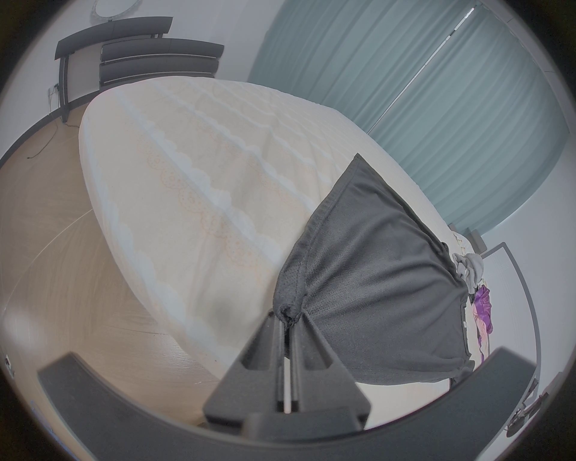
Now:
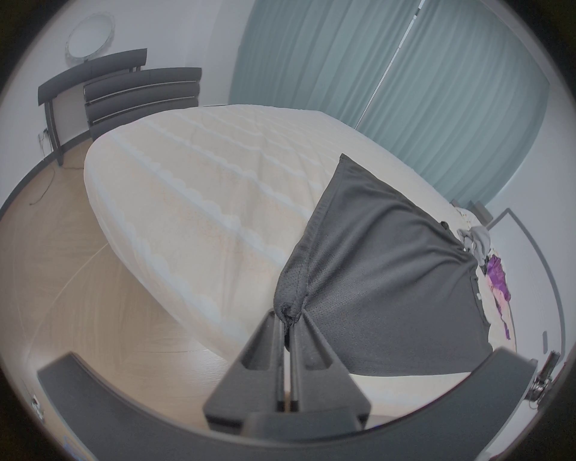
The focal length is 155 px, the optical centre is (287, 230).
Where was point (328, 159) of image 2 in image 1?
[340, 155]
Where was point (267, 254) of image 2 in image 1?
[257, 246]
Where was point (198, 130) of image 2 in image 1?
[206, 97]
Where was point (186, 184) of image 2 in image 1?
[177, 147]
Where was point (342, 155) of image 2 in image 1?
[357, 154]
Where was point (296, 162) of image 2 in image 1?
[306, 150]
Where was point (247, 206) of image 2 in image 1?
[242, 183]
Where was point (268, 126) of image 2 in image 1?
[282, 109]
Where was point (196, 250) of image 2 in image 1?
[170, 226]
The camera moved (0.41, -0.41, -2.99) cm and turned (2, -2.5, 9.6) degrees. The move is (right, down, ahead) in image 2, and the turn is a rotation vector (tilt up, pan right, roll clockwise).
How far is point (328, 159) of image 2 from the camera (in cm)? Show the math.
In image 1: (340, 155)
Lens distortion: too large to triangulate
Estimated depth: about 34.0 cm
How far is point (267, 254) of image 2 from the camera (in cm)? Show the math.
In image 1: (257, 246)
Lens distortion: small
Corrected for the turn = (257, 246) rotated by (-2, 2.5, -9.6) degrees = (267, 256)
Shift in y = 256 - 254 = 2 px, too small to triangulate
Estimated depth: about 14.5 cm
